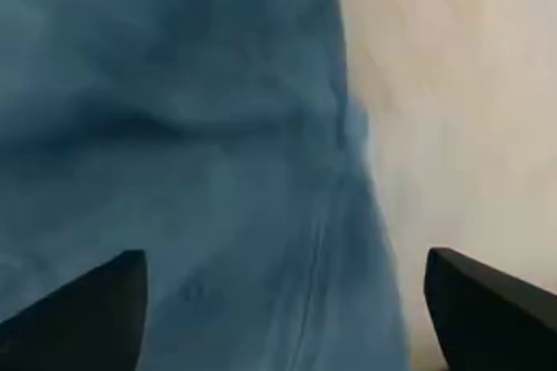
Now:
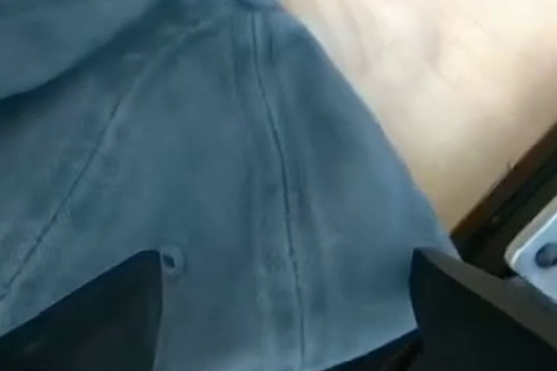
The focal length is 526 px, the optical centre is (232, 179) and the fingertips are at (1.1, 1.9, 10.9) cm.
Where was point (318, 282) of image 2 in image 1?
[315, 349]
